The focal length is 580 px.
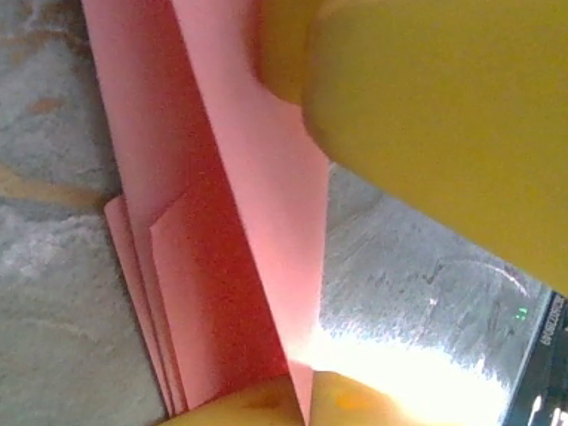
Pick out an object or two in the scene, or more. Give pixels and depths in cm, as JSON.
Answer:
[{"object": "paper", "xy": [214, 52], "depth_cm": 6.5}]

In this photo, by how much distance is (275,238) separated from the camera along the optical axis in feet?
0.257

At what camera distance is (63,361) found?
6.4 cm

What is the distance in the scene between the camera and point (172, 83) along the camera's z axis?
6.2cm

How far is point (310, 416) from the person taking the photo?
7.5 cm

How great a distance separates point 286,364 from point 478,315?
14.7 cm

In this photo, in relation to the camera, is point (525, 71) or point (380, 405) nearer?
point (525, 71)

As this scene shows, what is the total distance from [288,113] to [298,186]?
0.034 ft

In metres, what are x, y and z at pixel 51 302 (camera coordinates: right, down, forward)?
(-0.024, 0.009, 0.062)

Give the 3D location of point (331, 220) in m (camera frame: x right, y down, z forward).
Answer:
(0.009, 0.001, 0.109)

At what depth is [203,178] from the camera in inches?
2.71

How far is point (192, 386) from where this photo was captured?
3.11 inches

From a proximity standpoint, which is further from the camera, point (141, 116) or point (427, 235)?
point (427, 235)

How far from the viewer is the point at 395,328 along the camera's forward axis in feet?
0.480

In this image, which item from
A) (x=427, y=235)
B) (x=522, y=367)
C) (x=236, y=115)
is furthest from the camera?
(x=522, y=367)

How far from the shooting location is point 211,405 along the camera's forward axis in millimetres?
79

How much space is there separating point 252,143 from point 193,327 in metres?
0.025

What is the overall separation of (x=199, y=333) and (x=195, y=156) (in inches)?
0.95
